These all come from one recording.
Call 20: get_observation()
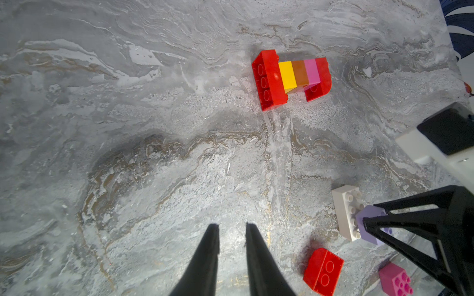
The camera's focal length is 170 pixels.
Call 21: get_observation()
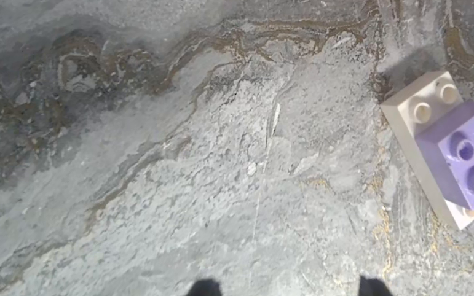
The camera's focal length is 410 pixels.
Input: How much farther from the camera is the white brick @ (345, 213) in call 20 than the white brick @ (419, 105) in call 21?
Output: 0.054m
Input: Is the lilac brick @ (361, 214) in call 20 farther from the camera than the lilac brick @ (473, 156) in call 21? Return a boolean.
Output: True
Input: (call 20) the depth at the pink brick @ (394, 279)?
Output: 0.246m
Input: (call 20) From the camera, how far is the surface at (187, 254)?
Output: 0.186m
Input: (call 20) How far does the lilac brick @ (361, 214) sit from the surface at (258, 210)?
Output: 0.145m
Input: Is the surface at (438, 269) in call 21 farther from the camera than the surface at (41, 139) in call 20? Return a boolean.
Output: True
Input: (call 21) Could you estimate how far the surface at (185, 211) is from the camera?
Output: 0.194m
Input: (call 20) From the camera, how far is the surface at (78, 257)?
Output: 0.158m
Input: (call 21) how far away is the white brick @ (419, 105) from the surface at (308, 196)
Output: 0.066m
